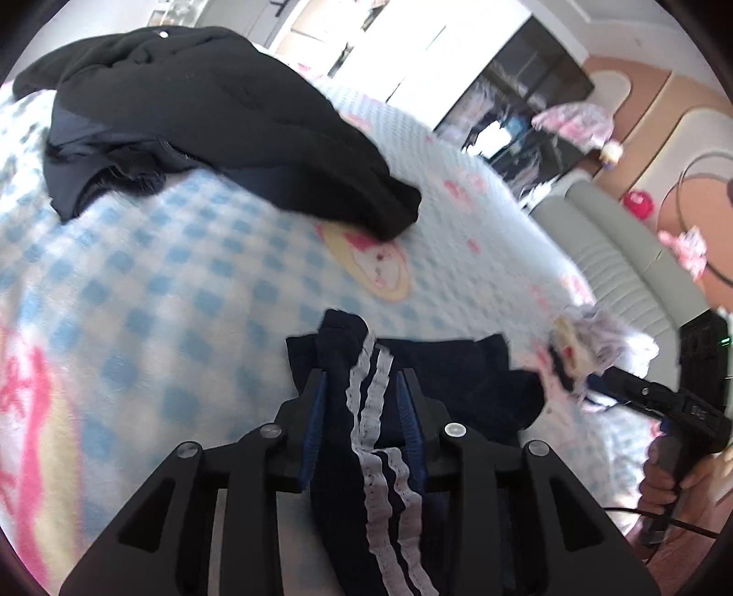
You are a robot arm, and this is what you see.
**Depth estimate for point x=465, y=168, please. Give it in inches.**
33.9 in

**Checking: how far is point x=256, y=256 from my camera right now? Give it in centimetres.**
16.8 cm

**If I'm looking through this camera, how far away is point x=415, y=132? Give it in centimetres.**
76.7 cm

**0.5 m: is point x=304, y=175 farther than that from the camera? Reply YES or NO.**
NO

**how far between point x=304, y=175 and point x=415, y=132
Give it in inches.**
29.4 in

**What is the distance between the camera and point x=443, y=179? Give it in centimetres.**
68.0 cm

